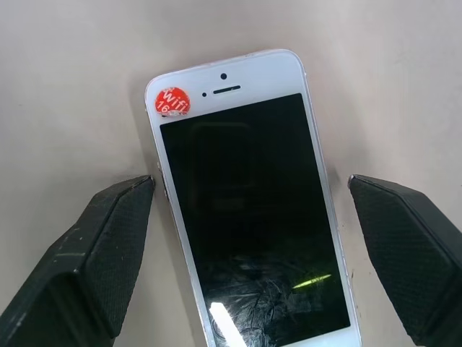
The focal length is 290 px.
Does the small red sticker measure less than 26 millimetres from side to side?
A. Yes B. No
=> A
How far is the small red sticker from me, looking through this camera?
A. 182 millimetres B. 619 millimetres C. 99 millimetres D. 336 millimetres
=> C
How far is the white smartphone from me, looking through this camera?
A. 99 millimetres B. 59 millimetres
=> A
